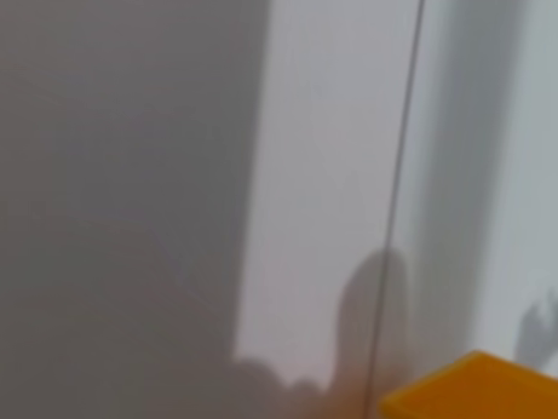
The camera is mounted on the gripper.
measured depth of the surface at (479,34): 54.9 cm
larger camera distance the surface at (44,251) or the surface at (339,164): the surface at (339,164)
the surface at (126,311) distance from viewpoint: 34.6 cm
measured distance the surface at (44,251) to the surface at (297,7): 18.5 cm
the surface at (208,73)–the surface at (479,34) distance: 27.5 cm
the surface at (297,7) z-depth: 39.3 cm
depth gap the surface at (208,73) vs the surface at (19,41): 7.4 cm
